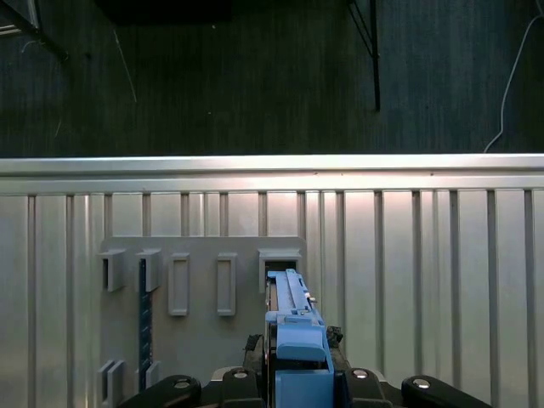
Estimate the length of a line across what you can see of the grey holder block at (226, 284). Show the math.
Physical size: about 6.0 cm
Edge pixels: (226, 253), (226, 315)
Size in the image = 315 - 253 = 62 px
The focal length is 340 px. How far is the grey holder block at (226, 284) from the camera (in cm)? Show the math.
Depth = focal length * physical size / size in the image = 340 * 6.0 / 62 = 32.9 cm
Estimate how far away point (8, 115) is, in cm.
116.5
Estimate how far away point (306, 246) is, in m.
0.340
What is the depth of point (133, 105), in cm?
116.7
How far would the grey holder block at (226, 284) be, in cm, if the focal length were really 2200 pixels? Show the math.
Depth = focal length * physical size / size in the image = 2200 * 6.0 / 62 = 212.9 cm
